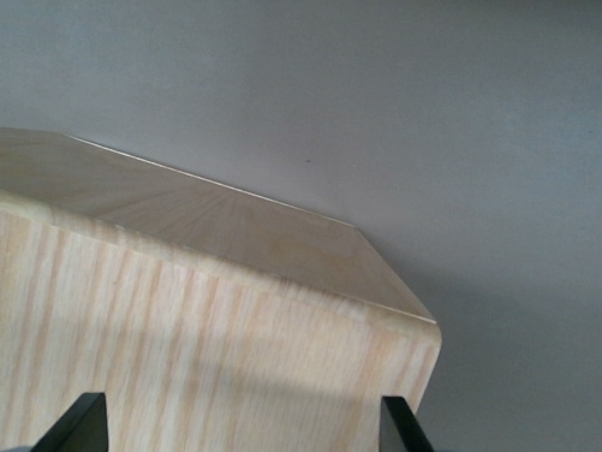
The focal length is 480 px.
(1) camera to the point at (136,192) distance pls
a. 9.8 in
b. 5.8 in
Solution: a
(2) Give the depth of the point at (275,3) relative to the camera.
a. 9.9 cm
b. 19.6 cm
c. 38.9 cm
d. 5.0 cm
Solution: c
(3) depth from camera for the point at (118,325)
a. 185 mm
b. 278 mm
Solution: a
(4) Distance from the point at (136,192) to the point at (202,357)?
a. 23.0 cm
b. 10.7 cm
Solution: b
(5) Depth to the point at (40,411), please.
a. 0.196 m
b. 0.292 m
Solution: a
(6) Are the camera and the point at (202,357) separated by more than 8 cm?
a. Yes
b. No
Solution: a
